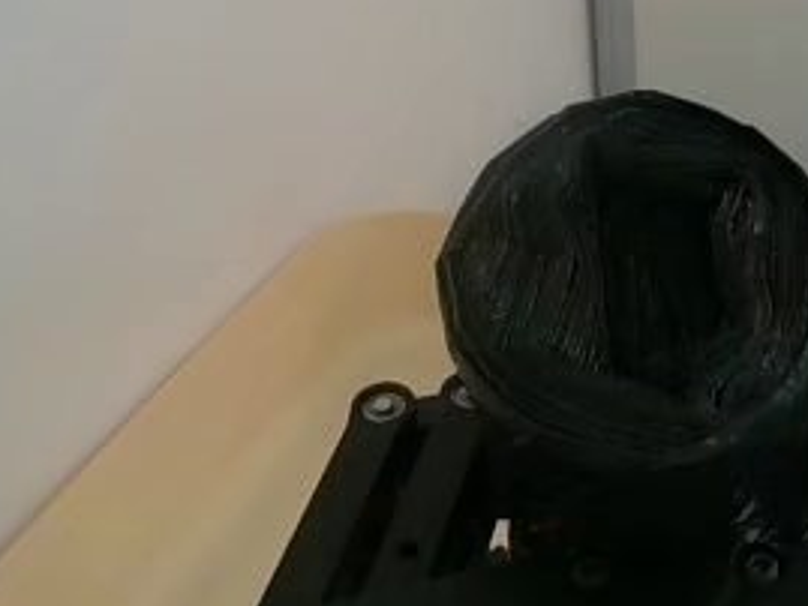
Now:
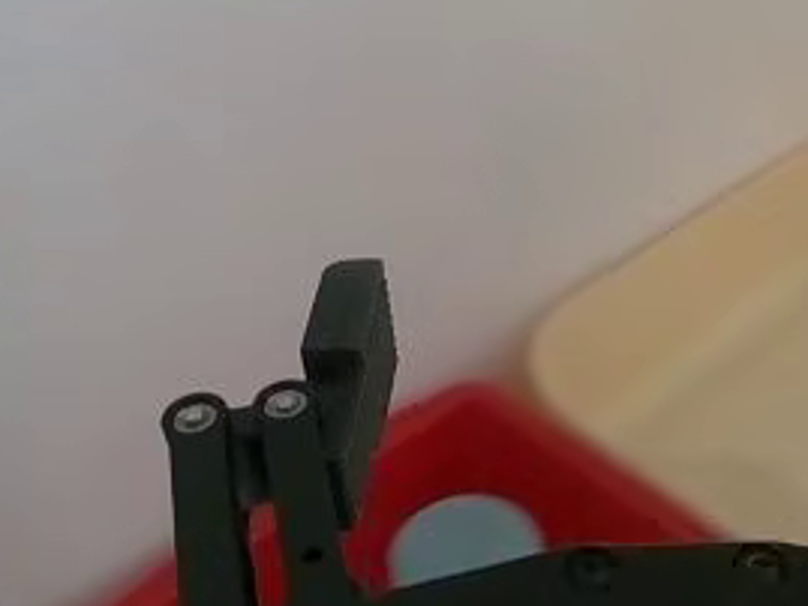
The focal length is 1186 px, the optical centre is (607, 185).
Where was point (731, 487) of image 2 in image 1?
out of view
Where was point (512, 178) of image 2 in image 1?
out of view
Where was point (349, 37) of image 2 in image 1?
out of view
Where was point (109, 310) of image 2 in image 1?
out of view
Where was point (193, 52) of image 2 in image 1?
out of view
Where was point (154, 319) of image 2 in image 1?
out of view
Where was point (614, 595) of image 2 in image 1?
on the gripper
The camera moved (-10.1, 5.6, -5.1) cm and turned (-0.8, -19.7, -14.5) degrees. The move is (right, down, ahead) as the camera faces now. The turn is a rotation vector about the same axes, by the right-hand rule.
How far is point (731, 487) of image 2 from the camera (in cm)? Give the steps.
In image 1: out of view, so can't triangulate
Depth by eye ≈ 53.8 cm
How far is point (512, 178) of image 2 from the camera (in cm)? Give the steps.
In image 1: out of view, so can't triangulate
Depth by eye ≈ 48.9 cm
